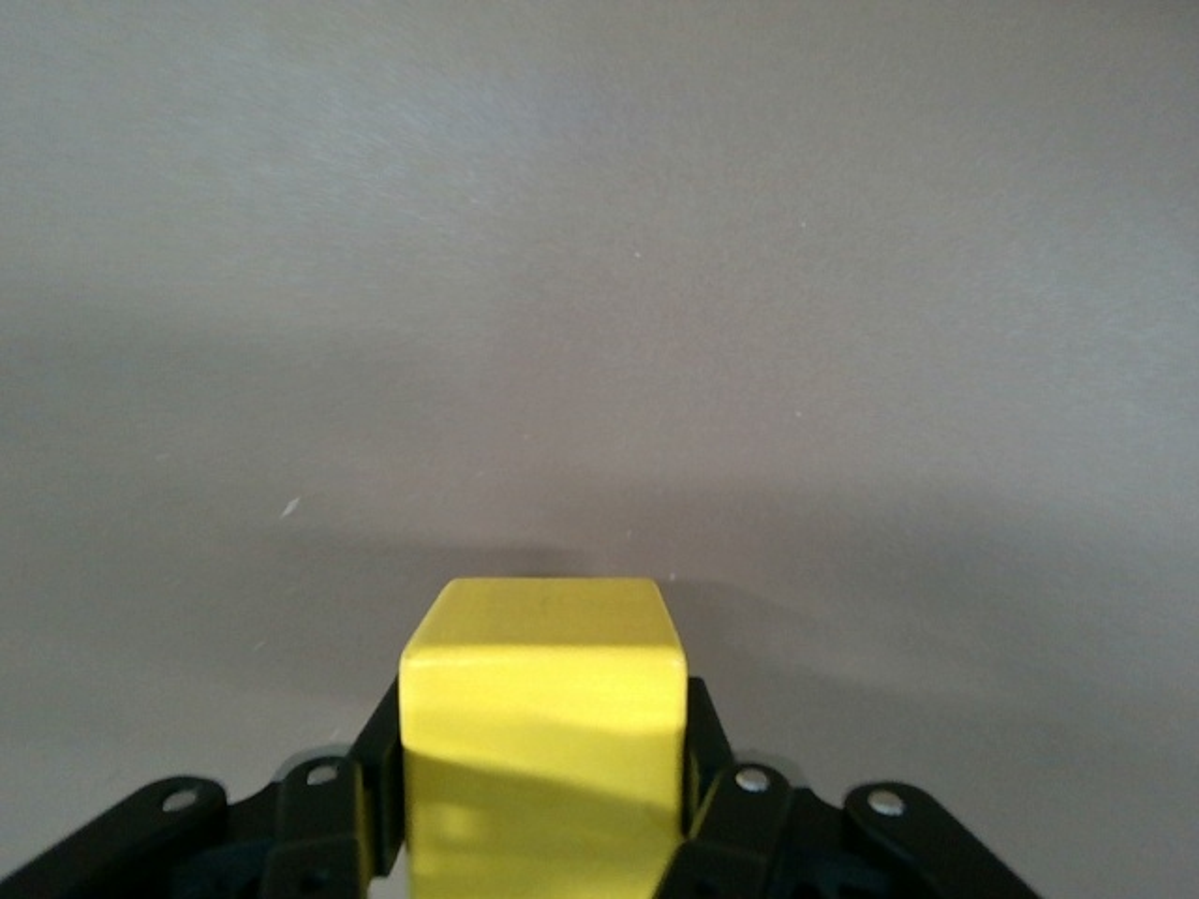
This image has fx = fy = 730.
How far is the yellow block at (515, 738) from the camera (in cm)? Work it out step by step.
Real size ≈ 4.9 cm
Opposite edges: (401, 738), (680, 738)
Apparent size = 680 - 401 = 279 px
Distance = focal length × real size / apparent size = 730 × 4.9 / 279 = 12.8 cm
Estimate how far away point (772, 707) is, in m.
0.207
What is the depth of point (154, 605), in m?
0.213
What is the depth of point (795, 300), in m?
0.189
